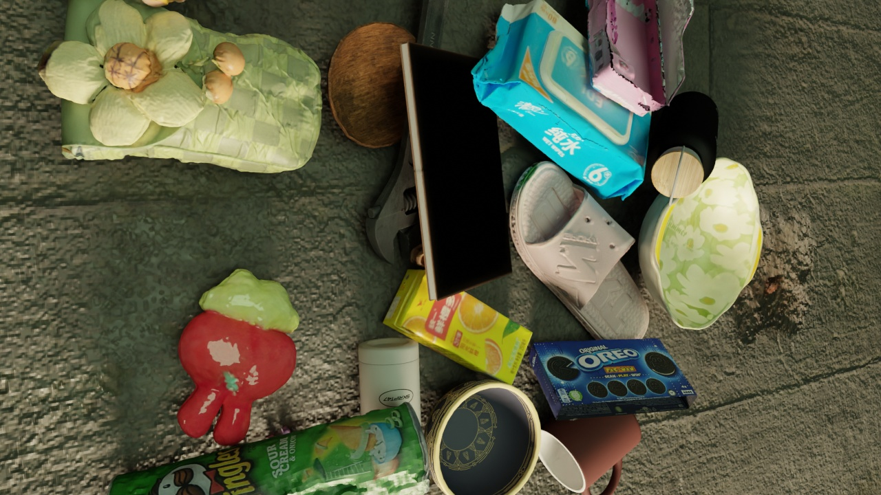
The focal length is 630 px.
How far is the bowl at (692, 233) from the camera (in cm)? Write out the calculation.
Opposite edges: (716, 159), (716, 320)
Physical size parallel to the image plane: about 18.0 cm
Apparent size = 320 - 159 = 161 px
Depth = focal length * physical size / apparent size = 630 * 18.0 / 161 = 70.4 cm
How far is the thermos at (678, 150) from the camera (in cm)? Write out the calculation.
Opposite edges: (686, 92), (679, 198)
Physical size parallel to the image plane: about 10.6 cm
Apparent size = sqrt((686 - 679)^2 + (198 - 92)^2) = 106 px
Depth = focal length * physical size / apparent size = 630 * 10.6 / 106 = 63.0 cm
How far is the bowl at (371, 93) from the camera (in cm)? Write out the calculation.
Opposite edges: (376, 22), (361, 146)
Physical size parallel to the image plane: about 10.6 cm
Apparent size = sqrt((376 - 361)^2 + (146 - 22)^2) = 125 px
Depth = focal length * physical size / apparent size = 630 * 10.6 / 125 = 53.4 cm
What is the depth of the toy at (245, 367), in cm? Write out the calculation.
Opposite edges: (275, 281), (192, 437)
Physical size parallel to the image plane: about 13.7 cm
Apparent size = sqrt((275 - 192)^2 + (437 - 281)^2) = 177 px
Depth = focal length * physical size / apparent size = 630 * 13.7 / 177 = 48.8 cm
